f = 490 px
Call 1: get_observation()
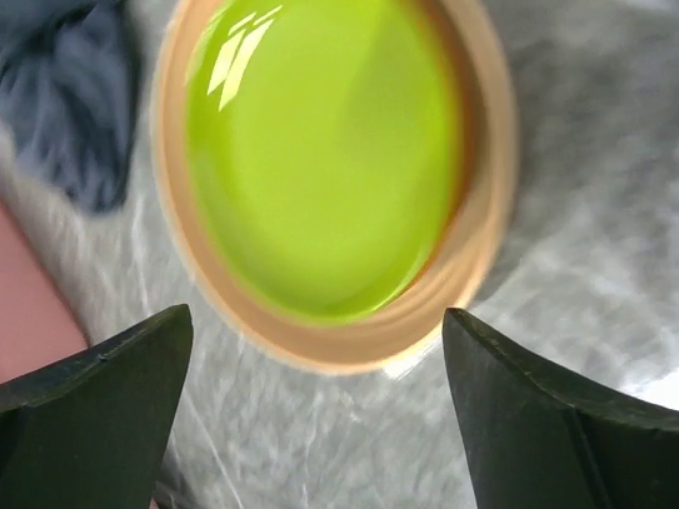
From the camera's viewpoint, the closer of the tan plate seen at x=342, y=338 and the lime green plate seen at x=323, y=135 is the lime green plate.
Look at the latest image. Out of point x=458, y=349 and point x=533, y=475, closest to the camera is point x=533, y=475.
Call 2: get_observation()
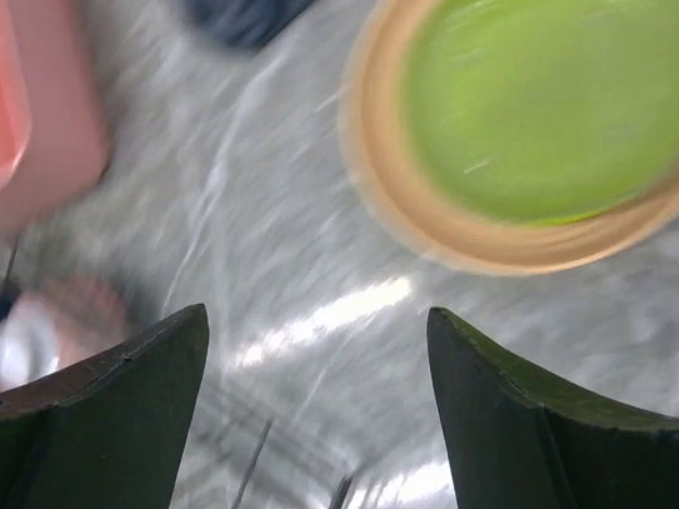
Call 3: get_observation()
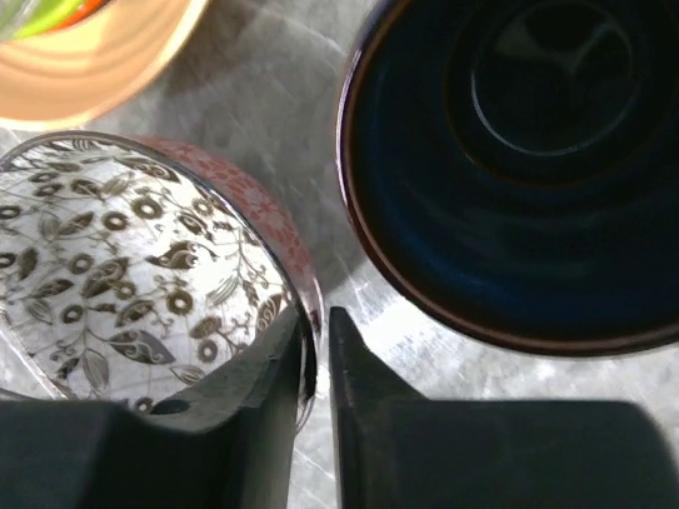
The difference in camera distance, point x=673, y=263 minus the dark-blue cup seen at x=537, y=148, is -2.0 inches.
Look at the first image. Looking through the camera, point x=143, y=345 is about 4.4 inches away.
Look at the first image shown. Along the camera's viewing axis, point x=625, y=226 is 6.9 inches out.
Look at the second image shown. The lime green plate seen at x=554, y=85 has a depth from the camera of 10.2 inches.
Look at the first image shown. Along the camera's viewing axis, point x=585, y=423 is 2.6 inches out.
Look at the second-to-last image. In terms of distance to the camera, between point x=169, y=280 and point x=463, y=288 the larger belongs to point x=169, y=280.
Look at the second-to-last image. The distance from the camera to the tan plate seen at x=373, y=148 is 12.1 inches.
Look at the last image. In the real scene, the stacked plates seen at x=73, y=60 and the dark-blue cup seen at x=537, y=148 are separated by 6.0 inches, point to point.
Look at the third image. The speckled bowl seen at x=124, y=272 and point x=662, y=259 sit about 7.0 inches from each other.
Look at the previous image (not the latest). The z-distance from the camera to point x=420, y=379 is 12.3 inches.
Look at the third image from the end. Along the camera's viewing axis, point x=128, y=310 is 15.8 inches out.
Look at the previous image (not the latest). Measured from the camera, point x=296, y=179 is 13.9 inches away.
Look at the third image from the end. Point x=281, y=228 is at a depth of 9.2 inches.
